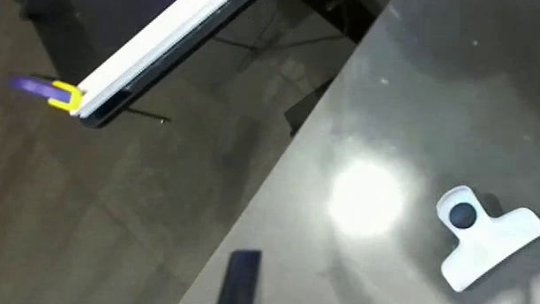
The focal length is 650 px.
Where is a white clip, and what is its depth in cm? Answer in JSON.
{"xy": [486, 239], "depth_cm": 51.9}
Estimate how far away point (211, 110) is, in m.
1.710
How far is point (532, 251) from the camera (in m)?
0.529
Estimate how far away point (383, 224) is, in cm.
58.1
